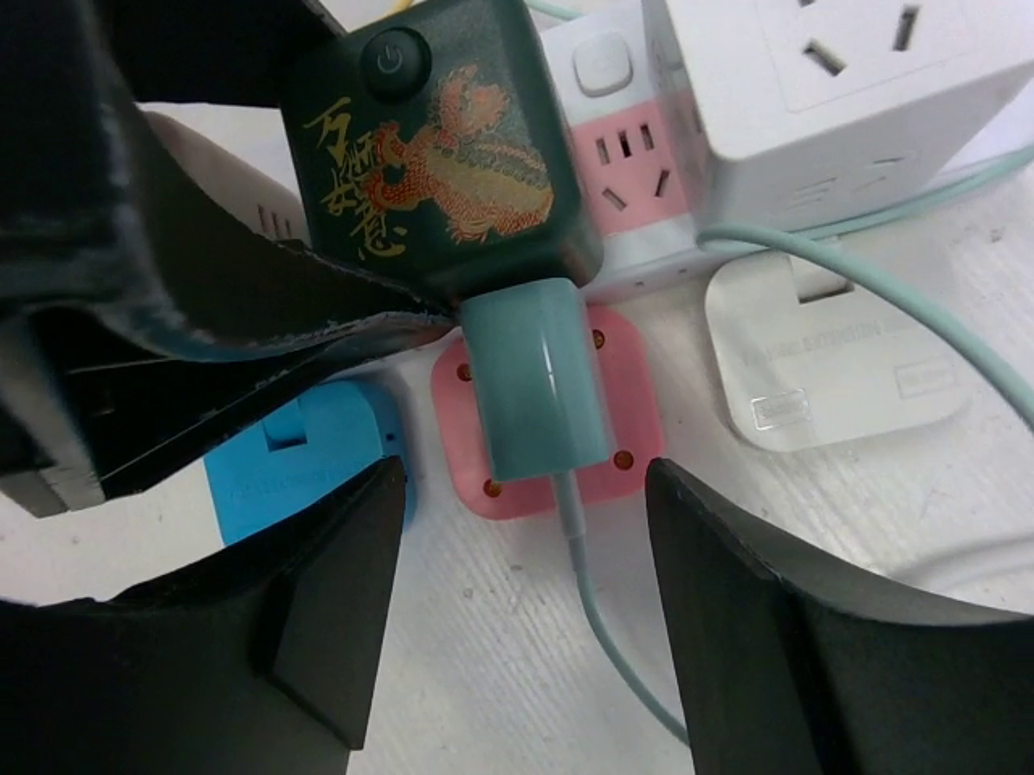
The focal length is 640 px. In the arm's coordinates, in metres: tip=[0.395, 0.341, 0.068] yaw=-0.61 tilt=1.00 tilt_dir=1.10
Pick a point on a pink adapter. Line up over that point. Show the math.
Pink adapter: at (619, 477)
Spot straight below the gripper: (524, 474)
Offset right in the image ≈ 0.019 m
Offset up in the image ≈ -0.001 m
Image right, in the arm's axes = (cos(yaw), sin(yaw)) = (cos(-0.61), sin(-0.61)) = (0.820, -0.573)
Image up, in the arm's axes = (-sin(yaw), cos(yaw)) = (0.573, 0.820)
Move = offset right · image right + offset up · image up = 0.019 · (0.820, -0.573) + (-0.001) · (0.573, 0.820) = (0.015, -0.012) m
New position = tip + move = (0.395, 0.341) + (0.015, -0.012) = (0.410, 0.329) m
Distance to move = √(0.015² + (-0.012)²) = 0.019 m
Lined up already (within 0.02 m)? 0.019 < 0.02, so yes
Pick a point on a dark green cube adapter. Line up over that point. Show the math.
Dark green cube adapter: at (425, 120)
Spot straight below the gripper: (524, 474)
Offset right in the image ≈ -0.012 m
Offset up in the image ≈ 0.069 m
Image right, in the arm's axes = (cos(yaw), sin(yaw)) = (cos(-0.61), sin(-0.61)) = (0.820, -0.573)
Image up, in the arm's axes = (-sin(yaw), cos(yaw)) = (0.573, 0.820)
Move = offset right · image right + offset up · image up = -0.012 · (0.820, -0.573) + 0.069 · (0.573, 0.820) = (0.030, 0.063) m
New position = tip + move = (0.395, 0.341) + (0.030, 0.063) = (0.425, 0.404) m
Distance to move = √(0.030² + 0.063²) = 0.070 m
Lined up already (within 0.02 m)? 0.070 ≥ 0.02, so no
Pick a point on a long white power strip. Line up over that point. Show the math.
Long white power strip: at (598, 49)
Spot straight below the gripper: (524, 474)
Offset right in the image ≈ 0.017 m
Offset up in the image ≈ 0.113 m
Image right, in the arm's axes = (cos(yaw), sin(yaw)) = (cos(-0.61), sin(-0.61)) = (0.820, -0.573)
Image up, in the arm's axes = (-sin(yaw), cos(yaw)) = (0.573, 0.820)
Move = offset right · image right + offset up · image up = 0.017 · (0.820, -0.573) + 0.113 · (0.573, 0.820) = (0.079, 0.083) m
New position = tip + move = (0.395, 0.341) + (0.079, 0.083) = (0.474, 0.424) m
Distance to move = √(0.079² + 0.083²) = 0.115 m
Lined up already (within 0.02 m)? 0.115 ≥ 0.02, so no
